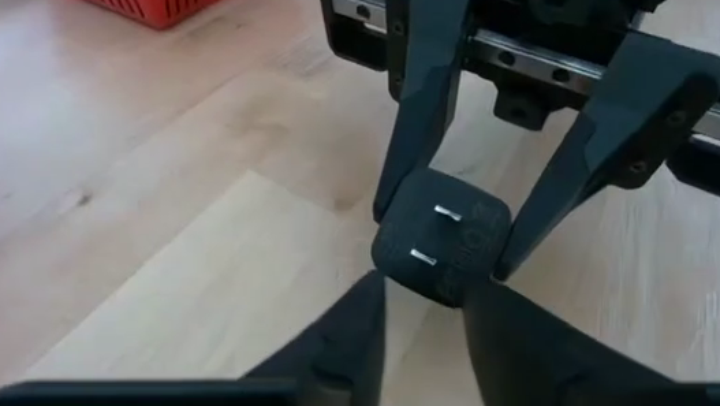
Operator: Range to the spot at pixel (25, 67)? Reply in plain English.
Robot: The spot at pixel (25, 67) is at a depth of 21.3 centimeters.
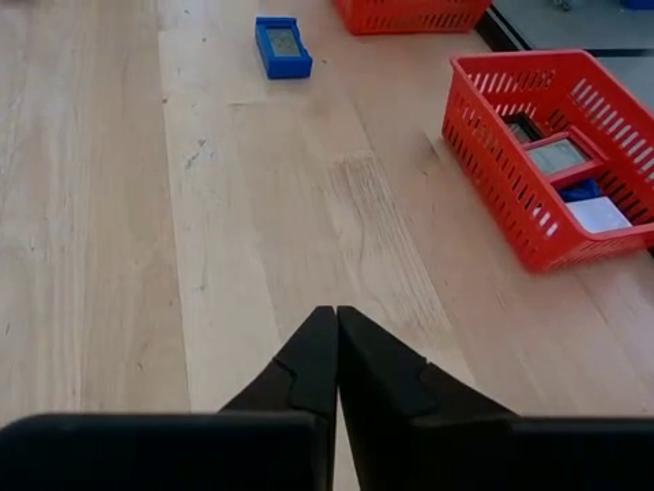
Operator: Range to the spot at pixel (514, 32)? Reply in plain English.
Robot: The spot at pixel (514, 32) is at a depth of 41.1 centimeters.
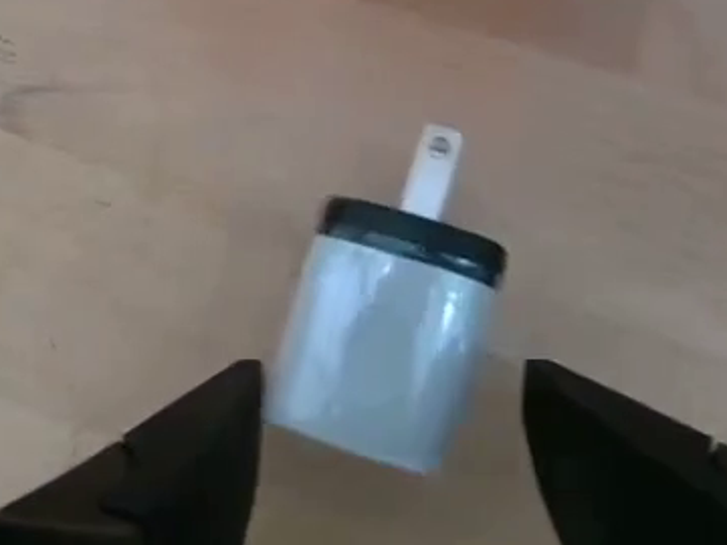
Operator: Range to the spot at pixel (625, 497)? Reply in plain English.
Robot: The spot at pixel (625, 497) is at a depth of 7.7 centimeters.
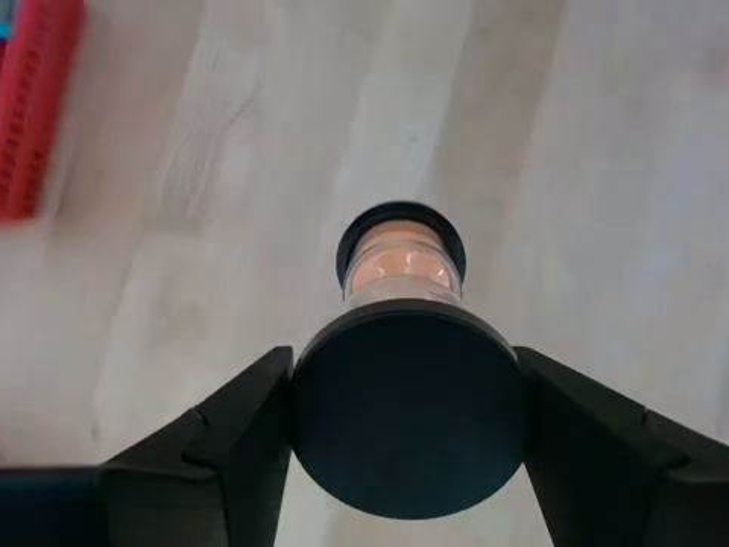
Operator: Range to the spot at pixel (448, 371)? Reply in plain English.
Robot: The spot at pixel (448, 371) is at a depth of 8.8 centimeters.
